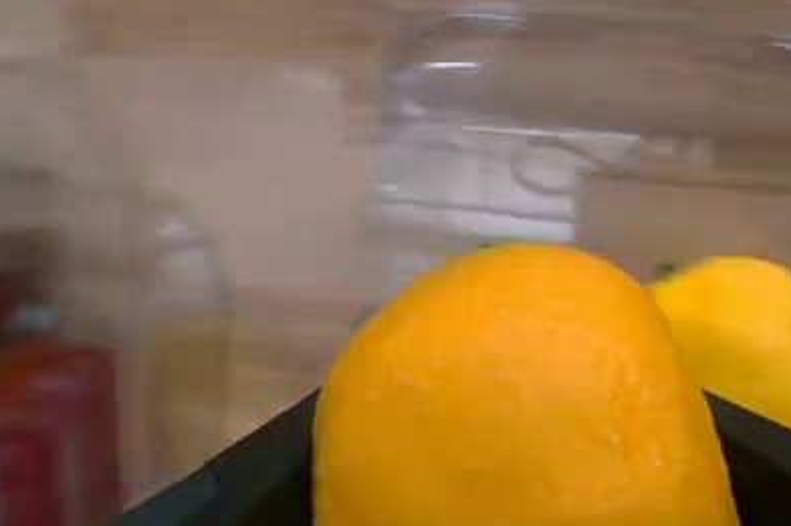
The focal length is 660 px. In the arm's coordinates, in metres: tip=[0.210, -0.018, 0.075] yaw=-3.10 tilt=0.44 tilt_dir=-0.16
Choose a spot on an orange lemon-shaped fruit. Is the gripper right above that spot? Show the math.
Orange lemon-shaped fruit: pixel (527, 462)
Going straight down, the gripper lands at: (521, 408)
Error right in the image ≈ 0.014 m
Error up in the image ≈ 0.012 m (measured in the arm's xy plane; from this camera angle, the point appears below the landing spot)
Image right, in the arm's axes = (cos(yaw), sin(yaw)) = (cos(-3.10), sin(-3.10)) = (-0.999, -0.042)
Image up, in the arm's axes = (-sin(yaw), cos(yaw)) = (0.042, -0.999)
Move = error right × image right + error up × image up = 0.014 × (-0.999, -0.042) + 0.012 × (0.042, -0.999) = (-0.013, -0.013) m
Target = tip + move = (0.210, -0.018) + (-0.013, -0.013) = (0.197, -0.031) m
Distance to move = √((-0.013)² + (-0.013)²) = 0.018 m
Lined up (within 0.02 m)? 0.018 < 0.02, so yes
